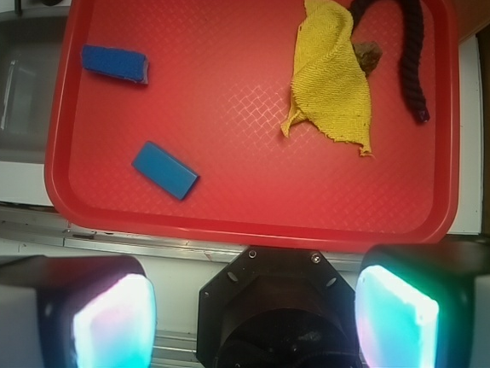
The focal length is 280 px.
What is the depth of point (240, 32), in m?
0.303
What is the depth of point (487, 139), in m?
0.302
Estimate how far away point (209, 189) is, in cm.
29.4
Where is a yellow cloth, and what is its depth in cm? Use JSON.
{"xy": [331, 86], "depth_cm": 28.5}
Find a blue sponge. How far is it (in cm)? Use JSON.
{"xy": [115, 64], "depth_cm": 28.8}
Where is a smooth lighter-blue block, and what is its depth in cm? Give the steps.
Location: (164, 171)
Edge pixels: (139, 152), (190, 189)
Apparent span = √((190 − 139)² + (189 − 152)²) = 63 px
Physical span ≈ 6.6 cm
Distance from the camera = focal length × physical span ÷ apparent span = 280 × 6.6 ÷ 63 = 29.3 cm
